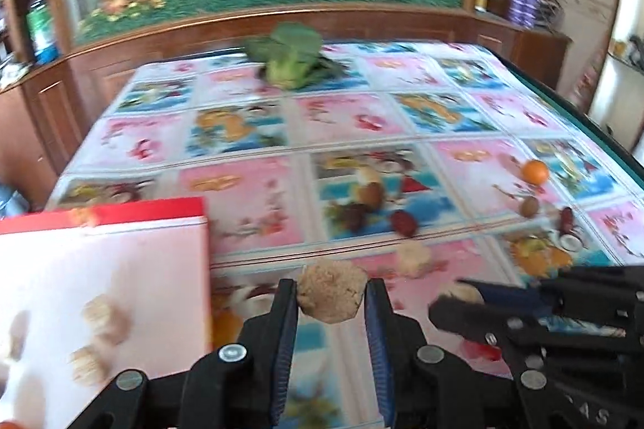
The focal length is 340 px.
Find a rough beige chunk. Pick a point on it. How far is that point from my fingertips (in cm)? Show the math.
Where the fingertips would meet: pixel (328, 293), depth ≈ 13.1 cm
Rough beige chunk: pixel (330, 288), depth ≈ 11.5 cm
Forward = object depth - fingertip depth = 11.5 - 13.1 = -1.6 cm
Right of the fingertips ≈ 0.1 cm
Down from the fingertips ≈ -0.6 cm
Distance = √(forward² + right² + down²) = √((-1.6)² + 0.1² + (-0.6)²) = 1.7 cm
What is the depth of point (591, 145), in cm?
42.2
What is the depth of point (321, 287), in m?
0.115
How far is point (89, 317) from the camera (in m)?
0.176
